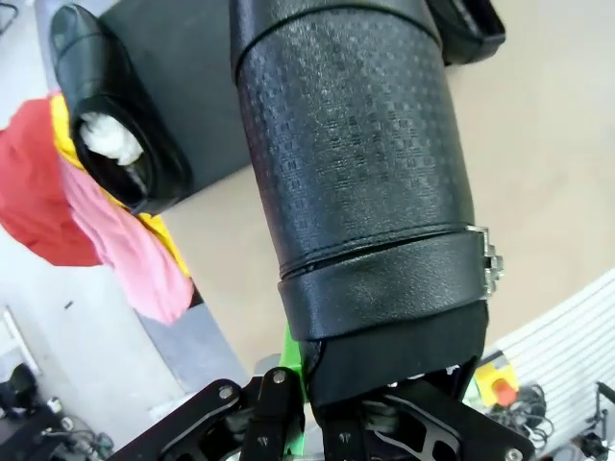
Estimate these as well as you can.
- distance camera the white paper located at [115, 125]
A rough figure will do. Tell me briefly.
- Close to 284 mm.
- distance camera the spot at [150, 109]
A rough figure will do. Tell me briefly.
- Close to 333 mm.
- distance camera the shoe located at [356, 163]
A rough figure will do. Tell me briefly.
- Close to 89 mm.
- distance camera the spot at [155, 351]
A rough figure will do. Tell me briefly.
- Close to 1541 mm.
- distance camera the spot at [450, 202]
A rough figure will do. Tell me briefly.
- Close to 93 mm.
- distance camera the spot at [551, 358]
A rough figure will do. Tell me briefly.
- Close to 576 mm.
